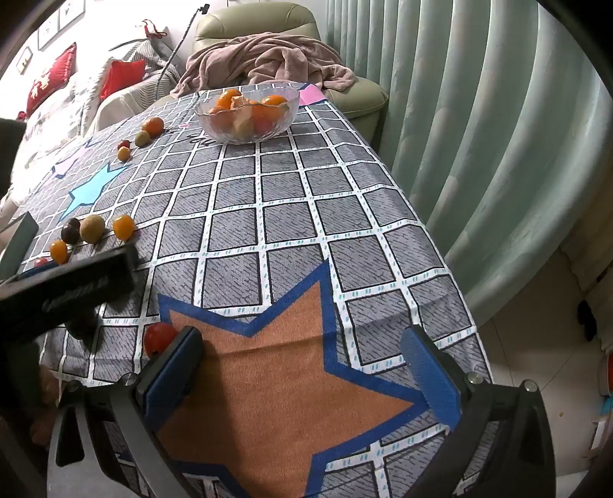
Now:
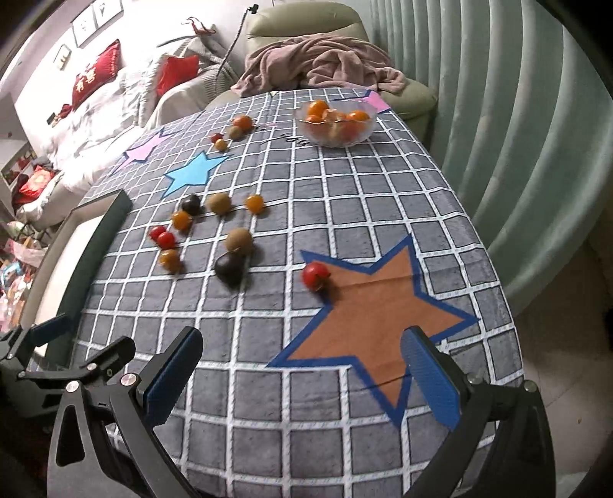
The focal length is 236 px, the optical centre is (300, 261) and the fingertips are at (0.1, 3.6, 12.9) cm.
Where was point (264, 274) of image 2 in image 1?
[115, 329]
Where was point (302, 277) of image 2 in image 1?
[145, 341]
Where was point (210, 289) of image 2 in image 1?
[69, 344]
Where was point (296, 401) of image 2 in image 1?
out of view
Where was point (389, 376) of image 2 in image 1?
[278, 496]
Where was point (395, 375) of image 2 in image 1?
[289, 496]
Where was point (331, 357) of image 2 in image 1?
[188, 462]
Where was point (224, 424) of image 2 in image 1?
out of view
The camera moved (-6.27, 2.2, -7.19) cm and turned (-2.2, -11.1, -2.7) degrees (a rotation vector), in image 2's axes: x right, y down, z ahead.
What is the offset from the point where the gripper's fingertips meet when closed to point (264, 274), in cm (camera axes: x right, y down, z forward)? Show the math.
In image 1: (115, 329)
Lens distortion: too large to triangulate
Depth ≈ 20.4 cm
Right of the camera = (x - centre x) · depth / focal length = (264 - 300) · 20.4 / 236 = -3.1 cm
Down from the camera = (y - centre y) · depth / focal length = (274 - 261) · 20.4 / 236 = 1.1 cm
From the fingertips = (right, down, depth) - fingertips = (-3.1, 1.1, 20.4) - (0.1, 3.6, 12.9) = (-3.2, -2.5, 7.5) cm
Is that point where the fingertips would close? no
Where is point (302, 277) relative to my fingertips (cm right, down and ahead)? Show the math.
In image 1: (145, 341)
Lens distortion: too large to triangulate
Depth ≈ 18.2 cm
Right of the camera = (x - centre x) · depth / focal length = (302 - 300) · 18.2 / 236 = 0.2 cm
Down from the camera = (y - centre y) · depth / focal length = (277 - 261) · 18.2 / 236 = 1.2 cm
From the fingertips = (right, down, depth) - fingertips = (0.2, 1.2, 18.2) - (0.1, 3.6, 12.9) = (0.1, -2.4, 5.3) cm
Is that point where the fingertips would close? no
